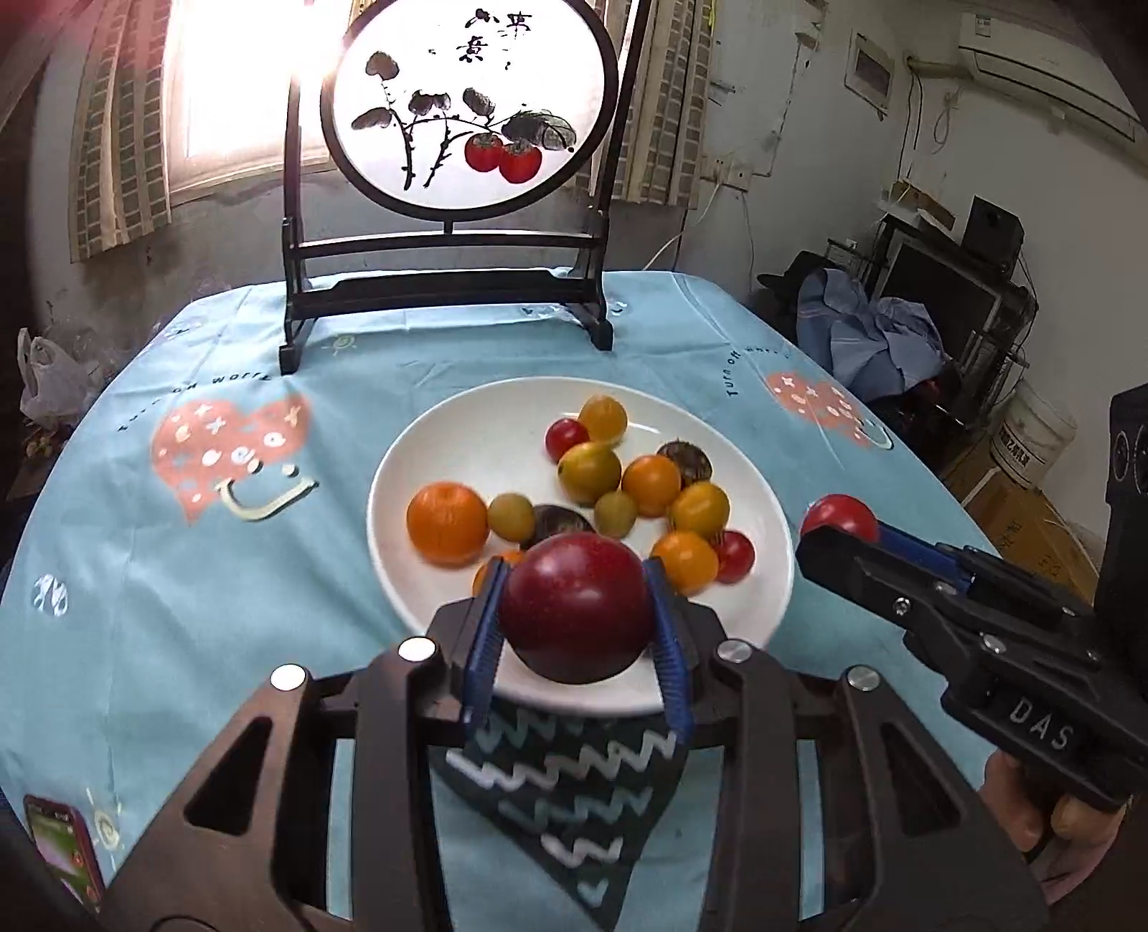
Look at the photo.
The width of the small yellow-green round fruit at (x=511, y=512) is 0.024 m.
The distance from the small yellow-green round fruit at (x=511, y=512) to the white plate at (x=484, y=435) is 0.109 m.
